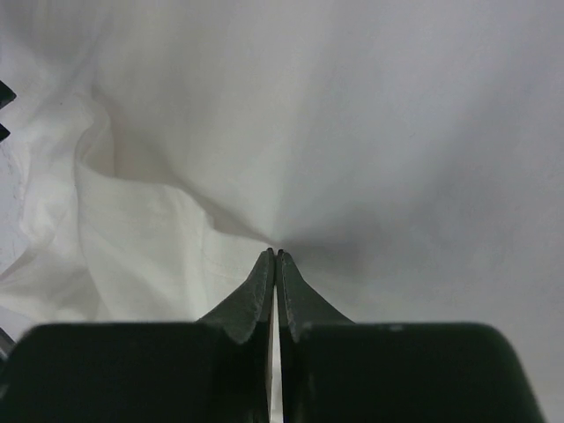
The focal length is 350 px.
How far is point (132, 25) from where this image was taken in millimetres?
164

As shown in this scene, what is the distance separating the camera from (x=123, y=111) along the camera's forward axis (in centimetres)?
18.2

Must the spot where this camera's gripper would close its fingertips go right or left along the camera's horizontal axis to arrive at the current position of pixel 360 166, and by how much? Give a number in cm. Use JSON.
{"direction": "right", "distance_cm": 3.2}

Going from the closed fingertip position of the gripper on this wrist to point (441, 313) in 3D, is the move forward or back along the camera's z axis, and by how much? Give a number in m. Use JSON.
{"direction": "back", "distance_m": 0.023}

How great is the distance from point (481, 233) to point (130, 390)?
0.377 ft

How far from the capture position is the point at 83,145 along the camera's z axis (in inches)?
7.26

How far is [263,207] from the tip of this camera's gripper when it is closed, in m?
0.024

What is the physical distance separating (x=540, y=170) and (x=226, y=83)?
0.118 metres

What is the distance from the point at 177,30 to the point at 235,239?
97 millimetres

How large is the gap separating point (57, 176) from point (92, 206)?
74mm

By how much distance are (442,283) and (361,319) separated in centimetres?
3.7

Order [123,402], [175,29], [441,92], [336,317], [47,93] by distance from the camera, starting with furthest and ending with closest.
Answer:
[47,93]
[175,29]
[441,92]
[336,317]
[123,402]

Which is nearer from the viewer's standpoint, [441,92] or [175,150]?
[441,92]

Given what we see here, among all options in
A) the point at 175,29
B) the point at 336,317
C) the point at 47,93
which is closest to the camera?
the point at 336,317

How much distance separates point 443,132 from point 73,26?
19.6 centimetres

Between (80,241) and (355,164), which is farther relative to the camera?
(80,241)

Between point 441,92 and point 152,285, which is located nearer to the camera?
point 441,92

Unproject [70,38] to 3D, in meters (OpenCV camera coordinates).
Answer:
(-0.116, -0.096, 0.189)

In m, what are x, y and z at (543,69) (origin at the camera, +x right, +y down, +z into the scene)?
(0.073, -0.040, 0.095)

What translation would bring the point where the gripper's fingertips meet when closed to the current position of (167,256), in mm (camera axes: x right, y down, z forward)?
(-58, 2, 33)

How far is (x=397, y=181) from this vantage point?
0.400 ft

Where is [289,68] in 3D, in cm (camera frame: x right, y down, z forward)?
(0.3, -5.5, 13.1)

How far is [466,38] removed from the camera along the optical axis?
102 mm

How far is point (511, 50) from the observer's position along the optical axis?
97 millimetres

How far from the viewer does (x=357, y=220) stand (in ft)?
0.436

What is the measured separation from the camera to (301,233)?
0.147 metres

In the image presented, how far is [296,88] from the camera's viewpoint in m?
0.132
